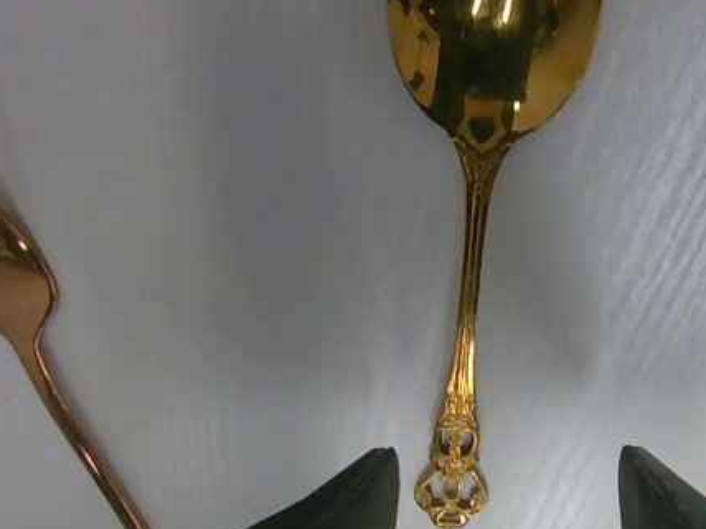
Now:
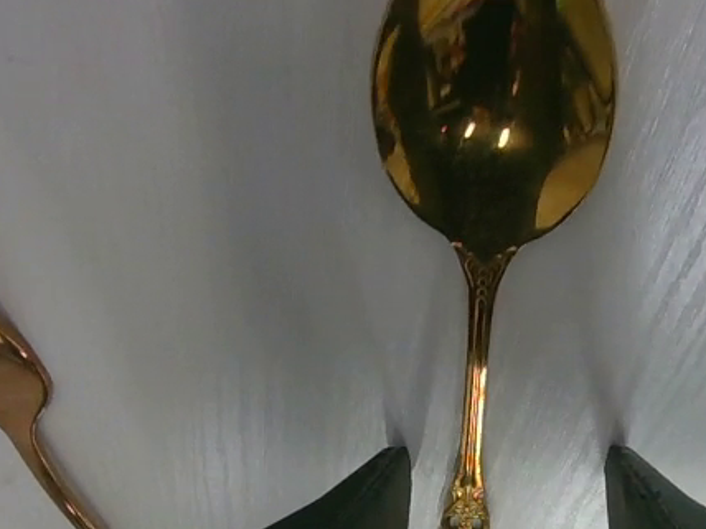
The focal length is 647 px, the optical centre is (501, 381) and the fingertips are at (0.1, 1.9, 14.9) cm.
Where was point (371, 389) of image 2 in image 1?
[366, 304]
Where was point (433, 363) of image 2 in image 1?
[429, 268]
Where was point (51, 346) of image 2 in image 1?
[59, 245]
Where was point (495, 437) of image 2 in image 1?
[486, 345]
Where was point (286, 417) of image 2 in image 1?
[285, 337]
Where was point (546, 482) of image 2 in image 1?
[534, 393]
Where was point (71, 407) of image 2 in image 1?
[77, 319]
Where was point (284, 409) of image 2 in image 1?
[283, 328]
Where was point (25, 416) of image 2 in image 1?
[30, 325]
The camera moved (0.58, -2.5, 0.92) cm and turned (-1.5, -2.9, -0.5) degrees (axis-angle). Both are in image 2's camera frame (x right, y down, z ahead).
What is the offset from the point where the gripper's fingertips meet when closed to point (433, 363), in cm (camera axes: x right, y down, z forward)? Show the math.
Match in image 1: (429, 268)
Lens distortion: small
Without the rotation = (429, 268) rotated by (1.5, 2.9, 0.5) degrees = (463, 251)
Disparity in y = 251 - 363 = -112 px
Pixels from centre = 251 - 381 = -130 px
Depth = (focal length * move down - pixels from centre * move ahead) / disparity = (647 * (-2.5) - (-130) * 0.92) / (-112) = (-1617.5 - (-119.6)) / (-112) = -1497.9 / (-112) = 13.4 cm
Right of the camera = (x - centre x) * depth / focal length = (433 - 501) * 13.4 / 647 = -1.4 cm
Down from the camera = (y - centre y) * depth / focal length = (363 - 381) * 13.4 / 647 = -0.4 cm
From the fingertips = (right, down, depth) - fingertips = (-1.4, -0.4, 13.4) - (0.1, 1.9, 14.9) = (-1.5, -2.3, -1.5) cm
Between the fingers? no
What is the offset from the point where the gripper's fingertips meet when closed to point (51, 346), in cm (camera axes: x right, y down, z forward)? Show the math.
Match in image 1: (59, 245)
Lens distortion: small
Without the rotation = (59, 245) rotated by (1.5, 2.9, 0.5) degrees = (104, 228)
Disparity in y = 228 - 346 = -118 px
Pixels from centre = 228 - 381 = -153 px
Depth = (focal length * move down - pixels from centre * move ahead) / disparity = (647 * (-2.5) - (-153) * 0.92) / (-118) = (-1617.5 - (-140.76)) / (-118) = -1476.74 / (-118) = 12.5 cm
Right of the camera = (x - centre x) * depth / focal length = (51 - 501) * 12.5 / 647 = -8.7 cm
Down from the camera = (y - centre y) * depth / focal length = (346 - 381) * 12.5 / 647 = -0.7 cm
From the fingertips = (right, down, depth) - fingertips = (-8.7, -0.7, 12.5) - (0.1, 1.9, 14.9) = (-8.8, -2.6, -2.4) cm
Between the fingers? no
